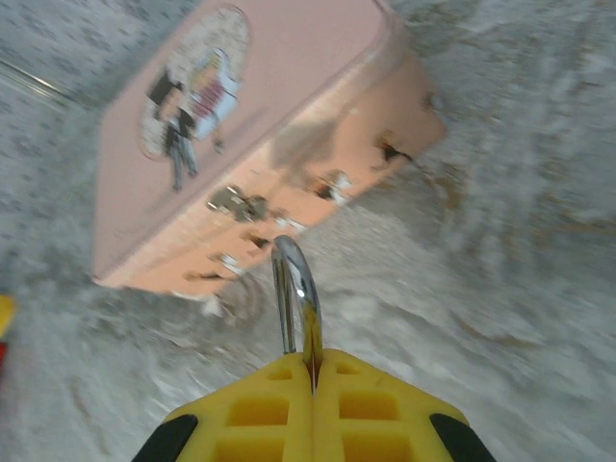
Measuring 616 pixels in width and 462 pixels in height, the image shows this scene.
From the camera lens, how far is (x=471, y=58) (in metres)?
0.230

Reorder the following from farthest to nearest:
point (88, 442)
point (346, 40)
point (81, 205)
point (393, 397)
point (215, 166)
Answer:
point (81, 205) > point (88, 442) > point (215, 166) > point (346, 40) > point (393, 397)

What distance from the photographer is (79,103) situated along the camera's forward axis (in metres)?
0.692

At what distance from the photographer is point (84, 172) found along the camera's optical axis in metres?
0.564

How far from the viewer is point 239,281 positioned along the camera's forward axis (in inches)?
11.46

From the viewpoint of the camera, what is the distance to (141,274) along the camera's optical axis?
250mm

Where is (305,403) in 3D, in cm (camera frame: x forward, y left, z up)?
(6.7, 0.1, -3.1)

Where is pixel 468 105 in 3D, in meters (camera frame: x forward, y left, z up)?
(0.221, -0.094, 0.075)

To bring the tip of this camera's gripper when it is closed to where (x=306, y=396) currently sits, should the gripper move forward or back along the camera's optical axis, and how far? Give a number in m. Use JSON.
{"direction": "back", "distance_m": 0.023}

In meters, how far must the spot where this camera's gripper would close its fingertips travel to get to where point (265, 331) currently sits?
0.174

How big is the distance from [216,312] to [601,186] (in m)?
0.256

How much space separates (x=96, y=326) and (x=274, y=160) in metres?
0.323

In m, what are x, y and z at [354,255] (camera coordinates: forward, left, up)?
(0.237, -0.028, -0.015)

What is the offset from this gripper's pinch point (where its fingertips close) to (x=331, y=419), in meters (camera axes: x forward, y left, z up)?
(-0.031, -0.003, 0.004)

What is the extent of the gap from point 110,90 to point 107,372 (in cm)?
46.3

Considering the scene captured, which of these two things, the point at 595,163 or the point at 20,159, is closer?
the point at 595,163

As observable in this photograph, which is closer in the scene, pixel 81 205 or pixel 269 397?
pixel 269 397

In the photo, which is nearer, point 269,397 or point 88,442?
point 269,397

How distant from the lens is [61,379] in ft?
1.351

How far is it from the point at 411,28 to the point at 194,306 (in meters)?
0.272

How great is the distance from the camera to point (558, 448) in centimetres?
15.1

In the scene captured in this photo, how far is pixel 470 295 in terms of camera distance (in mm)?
189

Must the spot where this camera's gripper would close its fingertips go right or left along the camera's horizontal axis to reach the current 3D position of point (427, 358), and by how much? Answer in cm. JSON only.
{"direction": "right", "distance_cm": 6.0}

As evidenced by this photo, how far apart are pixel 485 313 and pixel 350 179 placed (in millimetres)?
106

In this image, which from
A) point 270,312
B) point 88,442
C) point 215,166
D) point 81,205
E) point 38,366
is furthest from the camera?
point 81,205

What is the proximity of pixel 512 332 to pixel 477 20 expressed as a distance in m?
0.192

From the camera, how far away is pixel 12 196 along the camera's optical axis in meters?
0.684
